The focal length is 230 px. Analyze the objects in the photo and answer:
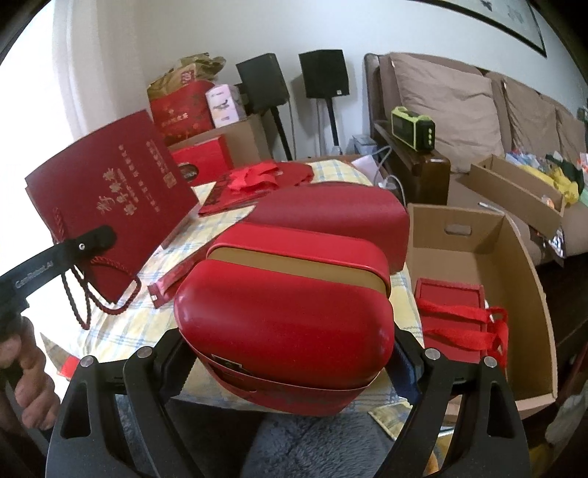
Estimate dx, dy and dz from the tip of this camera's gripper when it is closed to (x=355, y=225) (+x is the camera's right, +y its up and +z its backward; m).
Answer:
(0.044, 0.048, -0.019)

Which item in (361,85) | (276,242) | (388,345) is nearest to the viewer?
(388,345)

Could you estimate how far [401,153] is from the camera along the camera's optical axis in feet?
1.598

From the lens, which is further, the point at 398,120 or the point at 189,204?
the point at 398,120

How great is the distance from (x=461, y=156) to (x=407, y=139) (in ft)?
1.269

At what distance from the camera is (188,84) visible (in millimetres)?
602

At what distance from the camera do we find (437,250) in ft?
1.415

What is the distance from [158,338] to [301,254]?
0.163 m

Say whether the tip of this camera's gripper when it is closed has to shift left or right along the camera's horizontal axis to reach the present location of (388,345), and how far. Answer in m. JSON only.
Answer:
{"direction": "right", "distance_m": 0.030}

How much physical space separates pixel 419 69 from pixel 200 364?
105.4 cm

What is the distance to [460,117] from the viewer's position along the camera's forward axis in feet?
1.902

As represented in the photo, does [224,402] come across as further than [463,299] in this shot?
No

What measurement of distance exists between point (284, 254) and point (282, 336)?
0.097 feet

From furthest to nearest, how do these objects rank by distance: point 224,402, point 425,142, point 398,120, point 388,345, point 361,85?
point 361,85, point 398,120, point 425,142, point 224,402, point 388,345

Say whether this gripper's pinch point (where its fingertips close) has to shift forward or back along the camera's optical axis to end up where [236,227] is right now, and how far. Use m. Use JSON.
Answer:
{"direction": "back", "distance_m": 0.036}

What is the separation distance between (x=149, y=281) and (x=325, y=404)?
23.5 centimetres

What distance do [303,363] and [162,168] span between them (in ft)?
0.803

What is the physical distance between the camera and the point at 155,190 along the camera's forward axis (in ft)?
0.683

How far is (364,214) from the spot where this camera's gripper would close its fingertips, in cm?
7.6

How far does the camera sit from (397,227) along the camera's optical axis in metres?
0.139

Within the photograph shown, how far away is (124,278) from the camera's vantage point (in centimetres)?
16.4

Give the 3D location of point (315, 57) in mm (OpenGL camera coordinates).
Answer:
(109, 739, -674)

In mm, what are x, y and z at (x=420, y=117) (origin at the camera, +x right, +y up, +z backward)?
(300, 286, -389)

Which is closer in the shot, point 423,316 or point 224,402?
point 224,402

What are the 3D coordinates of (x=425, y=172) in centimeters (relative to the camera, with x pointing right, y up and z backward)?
(28.9, 14.9, -39.8)

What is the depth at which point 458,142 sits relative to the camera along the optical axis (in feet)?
1.982

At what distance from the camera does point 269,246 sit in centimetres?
8.4
